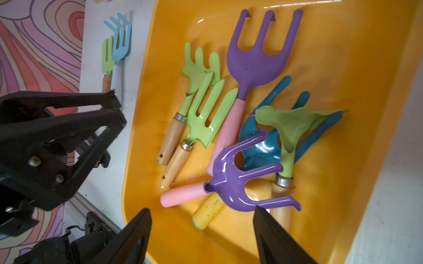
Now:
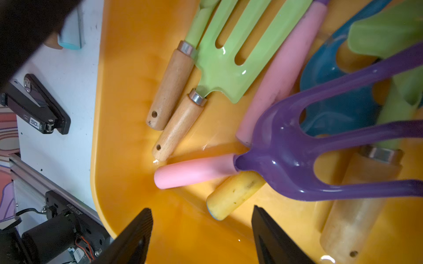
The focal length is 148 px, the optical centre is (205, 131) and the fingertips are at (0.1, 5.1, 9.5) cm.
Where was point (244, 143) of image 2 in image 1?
[209, 174]
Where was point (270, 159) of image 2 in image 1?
[223, 184]
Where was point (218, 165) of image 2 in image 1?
[196, 189]
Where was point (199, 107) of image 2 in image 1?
[187, 151]
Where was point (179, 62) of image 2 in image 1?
[175, 125]
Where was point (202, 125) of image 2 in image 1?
[190, 162]
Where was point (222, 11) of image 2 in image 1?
[198, 96]
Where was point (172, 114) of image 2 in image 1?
[171, 155]
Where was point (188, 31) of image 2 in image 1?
[180, 107]
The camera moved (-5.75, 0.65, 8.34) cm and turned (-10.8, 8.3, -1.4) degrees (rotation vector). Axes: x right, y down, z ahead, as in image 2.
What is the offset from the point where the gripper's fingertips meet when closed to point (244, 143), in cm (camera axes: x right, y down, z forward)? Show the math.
Match in image 1: (209, 174)
Lens distortion: small
Without the rotation = (209, 174) rotated by (10.8, -8.3, 1.4) degrees = (187, 145)
Shift in x = 187 − 244 = -57 px
Pixels from centre = 187 − 205 = -18 px
Depth = (focal length × move right − pixels from centre × move ahead) ÷ shift = (148 × (-5.75) − (-18) × 8.34) ÷ (-57) = (-851 − (-150.12)) ÷ (-57) = -700.88 ÷ (-57) = 12.3 cm
Right of the camera = (x − centre x) × depth ÷ focal length = (244 − 205) × 12.3 ÷ 148 = 3.2 cm
Down from the camera = (y − centre y) × depth ÷ focal length = (143 − 131) × 12.3 ÷ 148 = 1.0 cm
From the fingertips = (right, down, depth) − fingertips = (3.2, 1.0, 12.3) − (0.1, 5.1, 9.5) = (3.1, -4.1, 2.8) cm
Between the fingers? no
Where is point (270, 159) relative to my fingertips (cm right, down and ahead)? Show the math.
Match in image 1: (223, 184)
Lens distortion: small
Without the rotation = (223, 184) rotated by (10.8, -8.3, 1.4) degrees = (200, 154)
Shift in x = 200 − 270 = -70 px
Pixels from centre = 200 − 205 = -5 px
Depth = (focal length × move right − pixels from centre × move ahead) ÷ shift = (148 × (-5.75) − (-5) × 8.34) ÷ (-70) = (-851 − (-41.7)) ÷ (-70) = -809.3 ÷ (-70) = 11.6 cm
Right of the camera ≈ 5.1 cm
Down from the camera ≈ 2.0 cm
From the fingertips = (right, down, depth) − fingertips = (5.1, 2.0, 11.6) − (0.1, 5.1, 9.5) = (5.0, -3.1, 2.1) cm
Between the fingers? no
